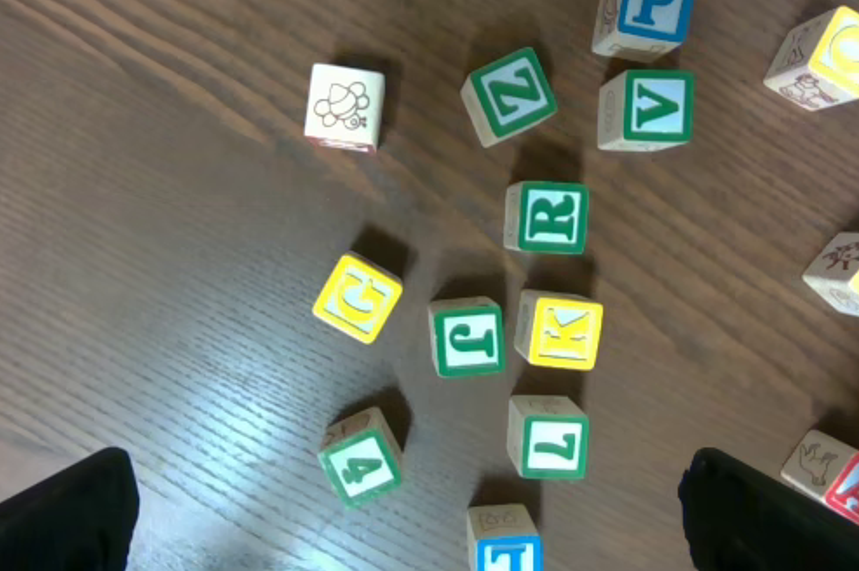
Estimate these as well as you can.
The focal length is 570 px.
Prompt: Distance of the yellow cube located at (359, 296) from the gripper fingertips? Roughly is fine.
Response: 15 cm

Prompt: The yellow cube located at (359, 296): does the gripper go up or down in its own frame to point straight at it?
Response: down

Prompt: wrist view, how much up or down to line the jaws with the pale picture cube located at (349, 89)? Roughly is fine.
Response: up by 4 cm

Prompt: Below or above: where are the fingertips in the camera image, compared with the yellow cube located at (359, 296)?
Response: below

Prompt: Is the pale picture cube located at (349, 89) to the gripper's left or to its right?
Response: left

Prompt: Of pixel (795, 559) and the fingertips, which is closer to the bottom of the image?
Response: pixel (795, 559)

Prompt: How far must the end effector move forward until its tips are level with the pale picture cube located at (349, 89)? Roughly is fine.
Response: 18 cm

